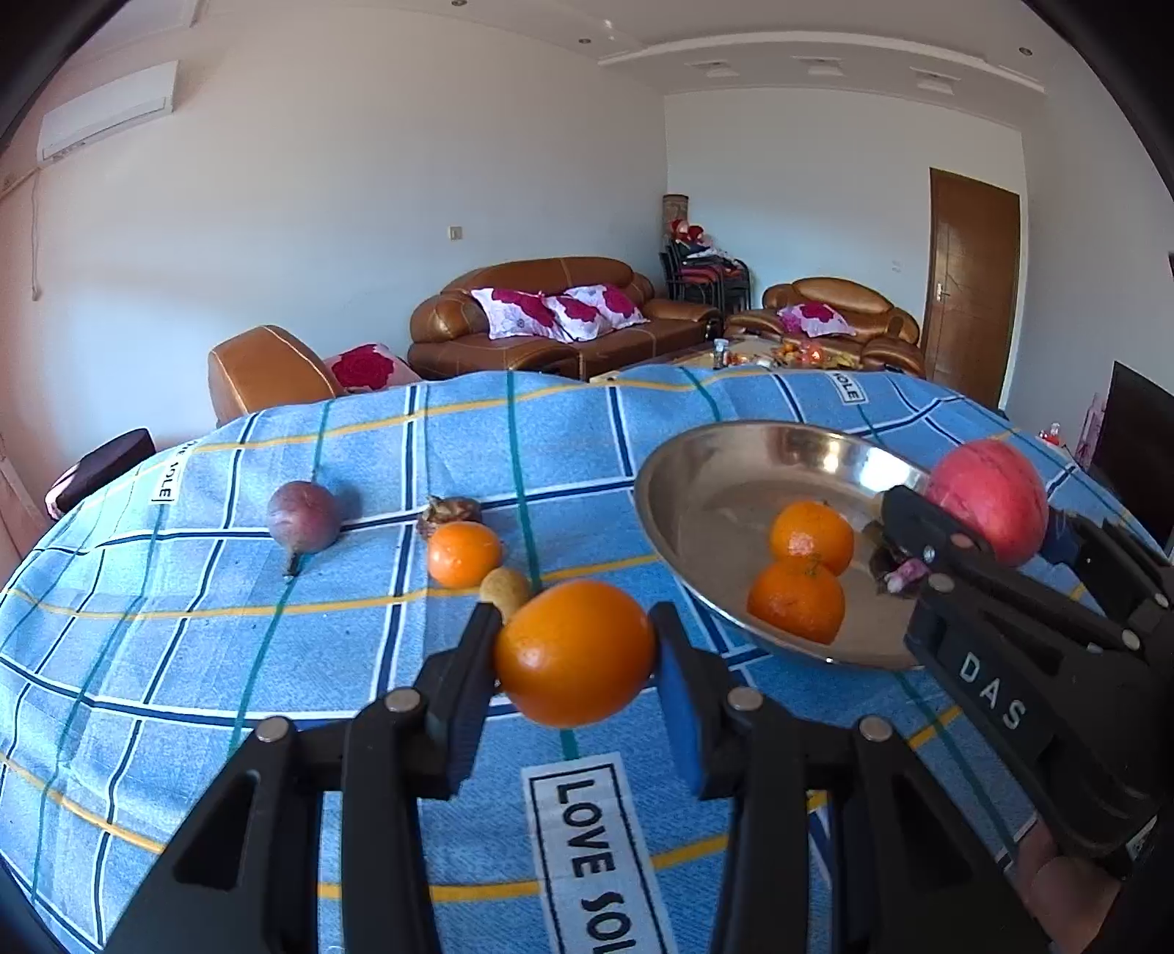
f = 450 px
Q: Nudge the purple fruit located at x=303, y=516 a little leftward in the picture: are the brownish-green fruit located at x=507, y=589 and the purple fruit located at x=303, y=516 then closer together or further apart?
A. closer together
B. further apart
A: B
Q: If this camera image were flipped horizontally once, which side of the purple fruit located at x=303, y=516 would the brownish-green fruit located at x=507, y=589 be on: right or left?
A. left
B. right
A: A
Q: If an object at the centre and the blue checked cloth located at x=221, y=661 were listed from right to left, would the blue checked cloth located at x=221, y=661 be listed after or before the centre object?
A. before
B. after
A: B
